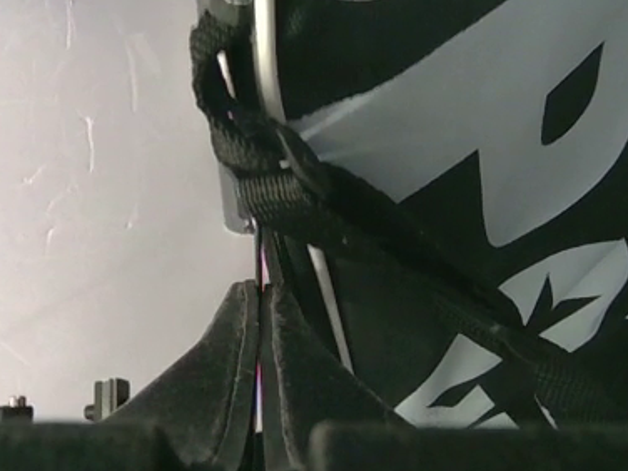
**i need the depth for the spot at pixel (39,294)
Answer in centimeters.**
73.6 cm.

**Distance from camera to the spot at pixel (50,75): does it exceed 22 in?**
Yes.

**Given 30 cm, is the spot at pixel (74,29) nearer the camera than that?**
No.

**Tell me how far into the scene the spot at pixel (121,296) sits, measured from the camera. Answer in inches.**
30.7 in.

